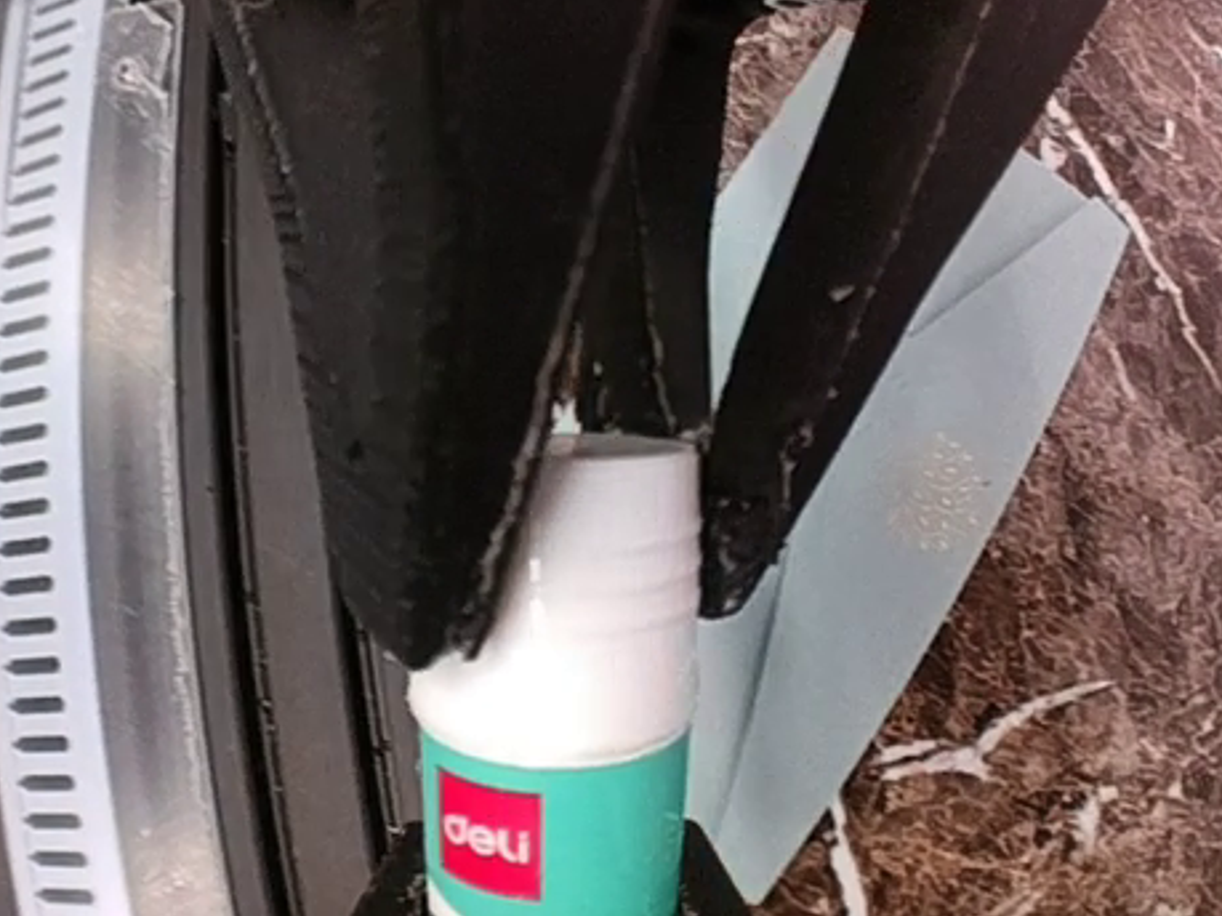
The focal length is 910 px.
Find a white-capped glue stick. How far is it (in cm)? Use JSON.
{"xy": [557, 733], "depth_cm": 6.3}
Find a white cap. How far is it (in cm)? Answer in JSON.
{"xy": [581, 680], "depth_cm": 6.3}
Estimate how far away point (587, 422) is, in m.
0.088
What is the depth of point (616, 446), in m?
0.068
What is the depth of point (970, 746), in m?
0.206
